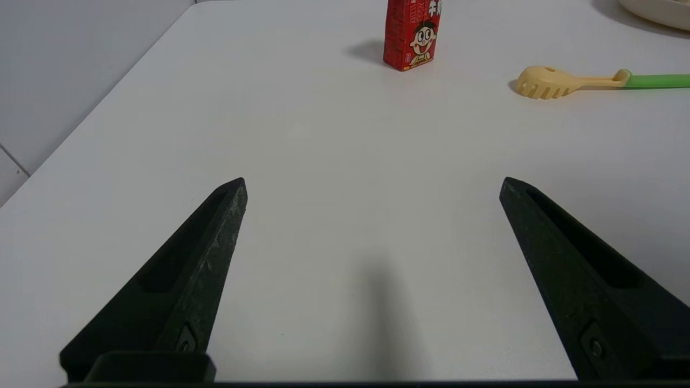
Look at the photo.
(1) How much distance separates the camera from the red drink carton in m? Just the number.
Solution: 0.328
